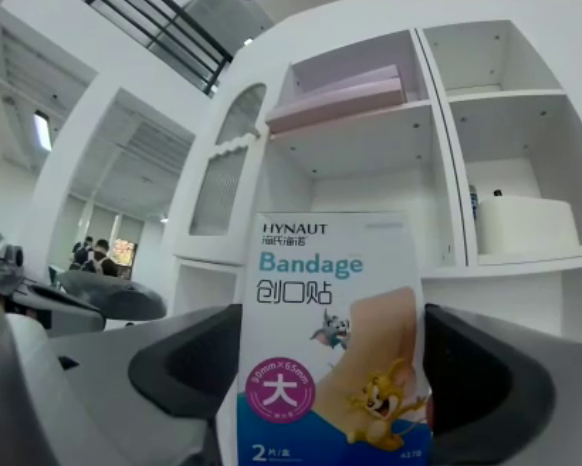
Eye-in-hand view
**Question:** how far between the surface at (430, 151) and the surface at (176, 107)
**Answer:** 1.98 meters.

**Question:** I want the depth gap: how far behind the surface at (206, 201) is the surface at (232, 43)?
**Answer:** 2.77 meters.

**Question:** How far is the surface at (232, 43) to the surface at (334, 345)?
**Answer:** 5.20 meters.

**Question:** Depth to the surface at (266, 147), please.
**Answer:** 0.51 meters.

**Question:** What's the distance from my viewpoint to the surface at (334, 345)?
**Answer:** 0.08 meters.

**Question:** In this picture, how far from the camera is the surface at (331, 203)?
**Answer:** 0.67 meters.

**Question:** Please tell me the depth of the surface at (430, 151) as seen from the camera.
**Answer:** 0.43 meters.

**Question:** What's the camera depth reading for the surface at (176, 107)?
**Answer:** 1.59 meters.

